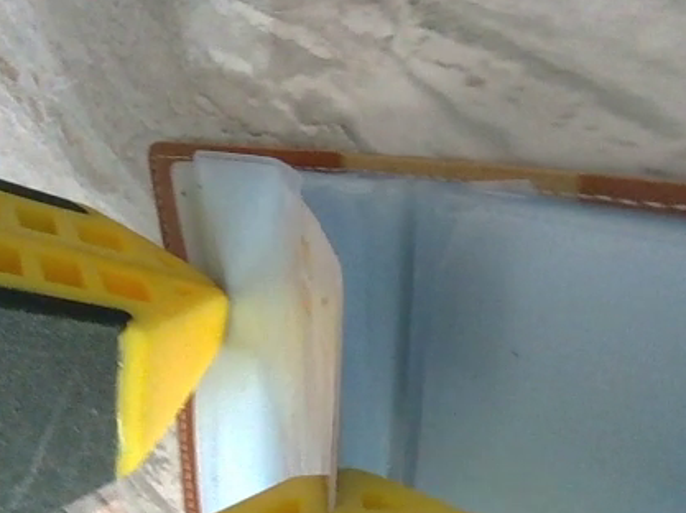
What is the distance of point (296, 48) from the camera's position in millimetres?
115

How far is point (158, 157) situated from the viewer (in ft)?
0.495

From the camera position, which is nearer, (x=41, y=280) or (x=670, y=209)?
(x=670, y=209)

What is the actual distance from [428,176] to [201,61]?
0.059 meters

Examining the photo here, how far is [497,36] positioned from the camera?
9.0 cm

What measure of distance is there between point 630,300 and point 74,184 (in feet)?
0.510

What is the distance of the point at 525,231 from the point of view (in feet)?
0.303

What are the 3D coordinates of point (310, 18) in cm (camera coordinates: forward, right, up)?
(11.1, -0.6, 4.1)

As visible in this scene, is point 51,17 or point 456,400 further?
point 51,17

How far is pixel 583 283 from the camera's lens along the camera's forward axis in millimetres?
89

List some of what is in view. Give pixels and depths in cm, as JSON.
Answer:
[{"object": "whitish credit card", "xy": [318, 336], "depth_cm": 11.6}]

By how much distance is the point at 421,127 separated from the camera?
10.3 cm

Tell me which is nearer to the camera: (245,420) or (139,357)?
(139,357)

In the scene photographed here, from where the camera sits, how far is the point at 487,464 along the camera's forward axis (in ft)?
0.351

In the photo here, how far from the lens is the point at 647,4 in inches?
3.04

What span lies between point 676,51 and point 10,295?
0.320ft

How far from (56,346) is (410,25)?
75 mm

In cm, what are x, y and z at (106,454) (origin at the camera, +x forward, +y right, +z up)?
(11.6, -4.3, -3.6)
